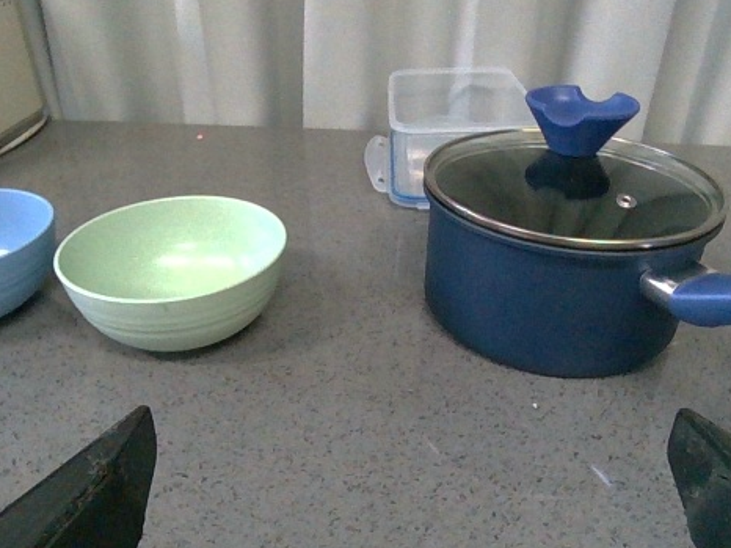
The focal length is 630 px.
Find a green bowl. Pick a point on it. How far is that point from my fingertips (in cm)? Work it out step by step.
Where the fingertips would meet: pixel (397, 424), depth ≈ 10.0 cm
Green bowl: pixel (168, 275), depth ≈ 42.4 cm
Forward = object depth - fingertip depth = 42.4 - 10.0 = 32.4 cm
Right of the fingertips ≈ -13.0 cm
Down from the fingertips ≈ -2.8 cm
Straight-line distance = sqrt(forward^2 + right^2 + down^2) = sqrt(32.4^2 + (-13.0)^2 + (-2.8)^2) = 35.0 cm
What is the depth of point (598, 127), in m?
0.330
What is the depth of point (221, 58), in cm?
72.6
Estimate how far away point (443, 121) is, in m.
0.721
